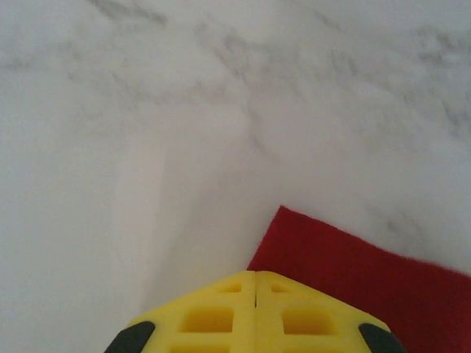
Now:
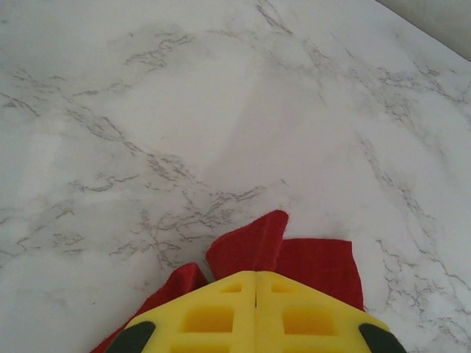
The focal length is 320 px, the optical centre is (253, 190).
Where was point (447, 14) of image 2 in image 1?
out of view
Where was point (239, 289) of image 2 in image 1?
on the gripper
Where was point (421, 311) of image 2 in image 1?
out of view
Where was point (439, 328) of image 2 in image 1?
out of view
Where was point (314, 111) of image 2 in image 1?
[245, 181]
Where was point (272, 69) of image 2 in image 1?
[124, 114]
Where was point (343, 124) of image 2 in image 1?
[329, 194]
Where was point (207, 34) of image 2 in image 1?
out of view
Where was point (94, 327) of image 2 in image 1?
out of view
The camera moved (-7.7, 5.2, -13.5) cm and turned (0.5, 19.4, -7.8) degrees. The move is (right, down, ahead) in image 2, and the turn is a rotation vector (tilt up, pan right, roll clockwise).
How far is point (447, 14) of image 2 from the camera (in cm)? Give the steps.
In image 1: out of view, so can't triangulate
Estimated depth ≈ 26.3 cm
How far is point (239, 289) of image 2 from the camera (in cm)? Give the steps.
In image 1: it moves with the camera, so can't triangulate
Estimated depth ≈ 8.1 cm
